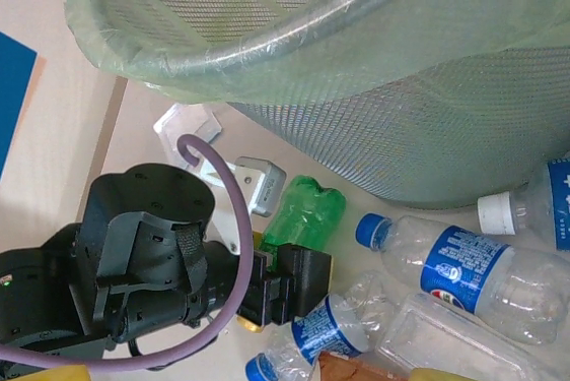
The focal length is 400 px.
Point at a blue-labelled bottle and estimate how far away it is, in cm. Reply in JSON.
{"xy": [514, 289], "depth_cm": 25.8}
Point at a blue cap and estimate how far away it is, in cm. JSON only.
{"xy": [260, 371], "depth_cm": 38.1}
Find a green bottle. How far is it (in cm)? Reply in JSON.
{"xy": [307, 218], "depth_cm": 36.9}
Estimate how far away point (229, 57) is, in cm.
12.8
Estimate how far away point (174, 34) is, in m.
0.24
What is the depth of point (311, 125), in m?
0.19
